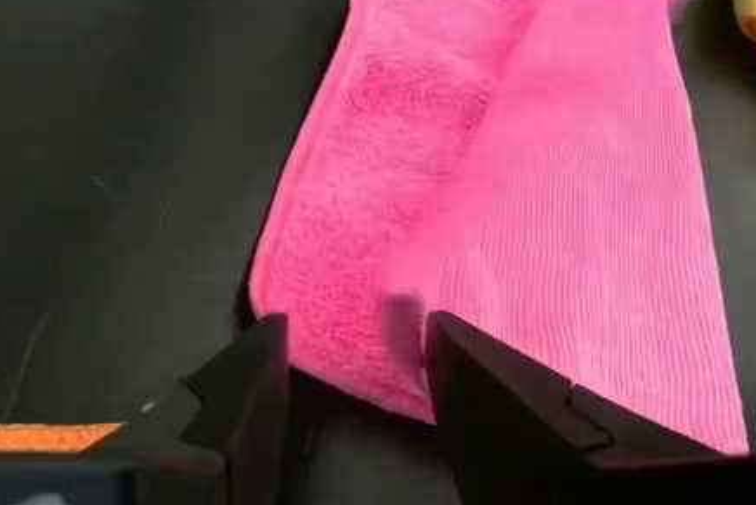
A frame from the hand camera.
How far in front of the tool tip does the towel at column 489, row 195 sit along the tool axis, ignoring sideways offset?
6.5 centimeters
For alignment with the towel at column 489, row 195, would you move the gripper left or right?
right
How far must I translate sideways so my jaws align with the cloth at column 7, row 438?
left: 6.3 centimeters
